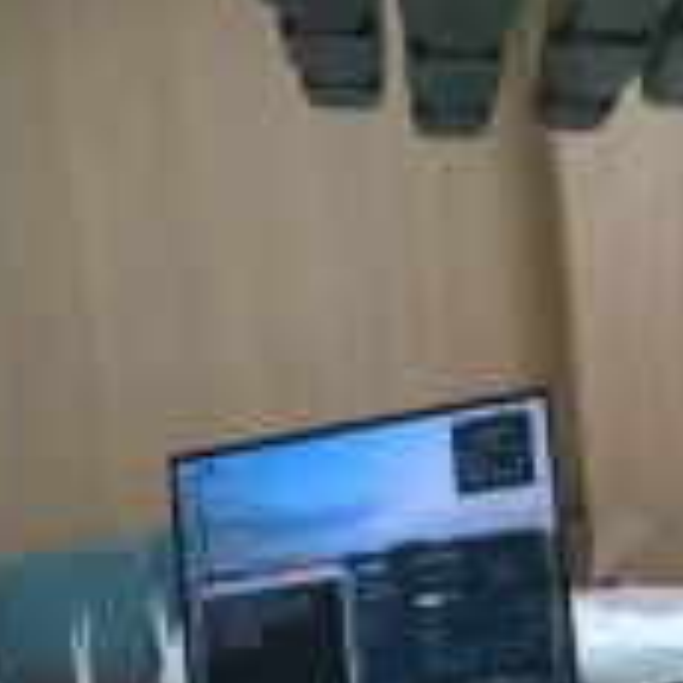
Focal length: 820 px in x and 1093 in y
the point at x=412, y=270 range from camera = 279 centimetres
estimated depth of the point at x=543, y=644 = 103 centimetres
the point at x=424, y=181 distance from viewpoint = 278 centimetres
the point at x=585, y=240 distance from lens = 249 centimetres
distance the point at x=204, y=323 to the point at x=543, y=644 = 199 centimetres
